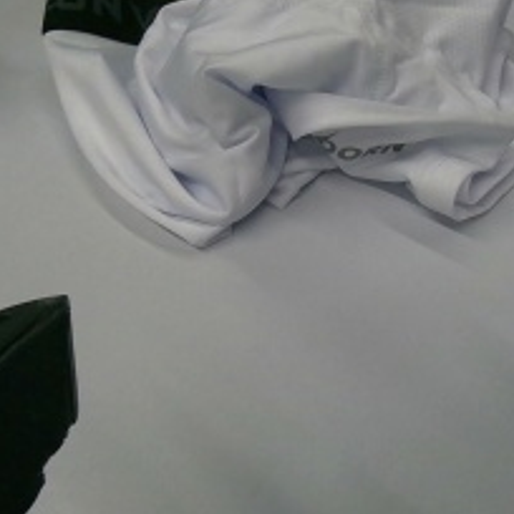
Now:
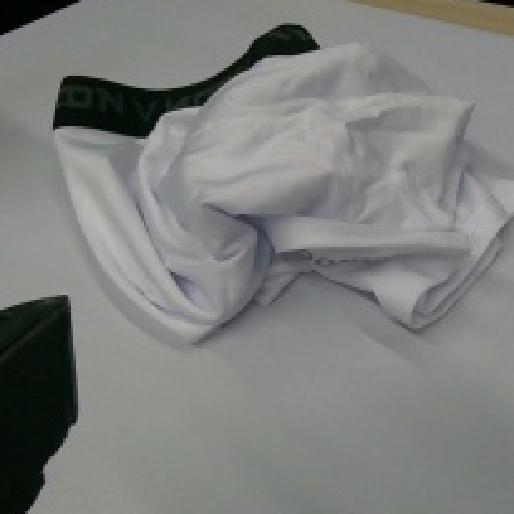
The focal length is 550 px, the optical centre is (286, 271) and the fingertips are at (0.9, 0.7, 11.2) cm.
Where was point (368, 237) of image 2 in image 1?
[400, 114]
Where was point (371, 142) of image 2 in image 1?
[402, 15]
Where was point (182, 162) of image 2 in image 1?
[184, 39]
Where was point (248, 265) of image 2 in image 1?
[261, 154]
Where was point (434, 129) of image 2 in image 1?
[475, 3]
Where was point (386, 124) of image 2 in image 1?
out of view
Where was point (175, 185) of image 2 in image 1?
[175, 65]
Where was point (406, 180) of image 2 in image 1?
[443, 60]
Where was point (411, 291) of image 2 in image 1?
[453, 175]
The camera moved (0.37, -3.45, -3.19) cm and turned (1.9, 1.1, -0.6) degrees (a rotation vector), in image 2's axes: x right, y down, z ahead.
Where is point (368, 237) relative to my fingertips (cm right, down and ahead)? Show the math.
Same point in image 1: (400, 114)
Lens distortion: small
With the camera's turn undone = (400, 114) rotated by (-1.9, -1.1, 0.6) degrees = (390, 135)
Shift in y = 135 - 237 = -102 px
Pixels from centre = 135 - 271 = -136 px
Depth = (focal length * move down - pixels from centre * move ahead) / shift = (550 * (-3.45) - (-136) * (-3.19)) / (-102) = (-1897.5 - 433.84) / (-102) = -2331.34 / (-102) = 22.9 cm
Right of the camera = (x - centre x) * depth / focal length = (368 - 286) * 22.9 / 550 = 3.4 cm
Down from the camera = (y - centre y) * depth / focal length = (237 - 271) * 22.9 / 550 = -1.4 cm
Offset = (right, down, depth) - fingertips = (3.4, -1.4, 22.9) - (0.9, 0.7, 11.2) = (2.5, -2.1, 11.7) cm
Between the fingers? no
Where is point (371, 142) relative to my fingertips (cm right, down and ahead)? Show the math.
Same point in image 1: (402, 15)
Lens distortion: small
With the camera's turn undone = (402, 15) rotated by (-1.9, -1.1, 0.6) degrees = (392, 39)
Shift in y = 39 - 142 = -103 px
Pixels from centre = 39 - 271 = -232 px
Depth = (focal length * move down - pixels from centre * move ahead) / shift = (550 * (-3.45) - (-232) * (-3.19)) / (-103) = (-1897.5 - 740.08) / (-103) = -2637.58 / (-103) = 25.6 cm
Right of the camera = (x - centre x) * depth / focal length = (371 - 286) * 25.6 / 550 = 4.0 cm
Down from the camera = (y - centre y) * depth / focal length = (142 - 271) * 25.6 / 550 = -6.0 cm
Offset = (right, down, depth) - fingertips = (4.0, -6.0, 25.6) - (0.9, 0.7, 11.2) = (3.1, -6.7, 14.4) cm
Between the fingers? no
